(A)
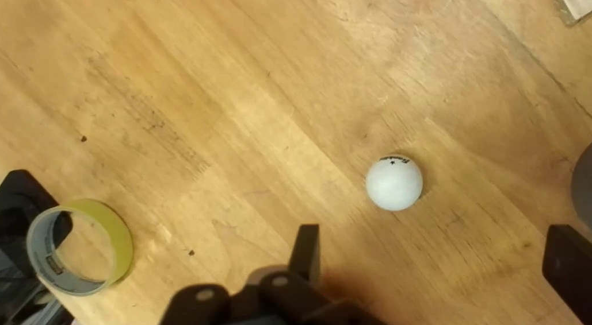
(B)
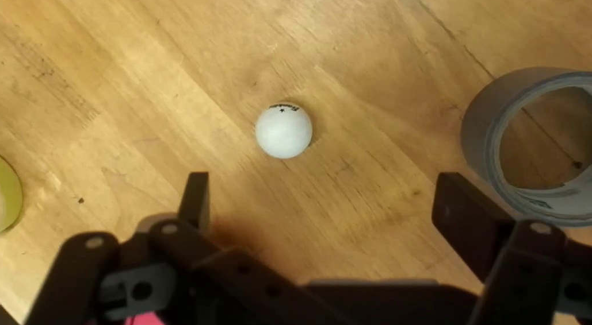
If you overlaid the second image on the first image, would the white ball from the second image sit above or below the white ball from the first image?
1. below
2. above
2
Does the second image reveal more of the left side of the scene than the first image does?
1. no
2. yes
1
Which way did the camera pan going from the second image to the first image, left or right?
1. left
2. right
1
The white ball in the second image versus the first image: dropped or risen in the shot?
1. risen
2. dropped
1
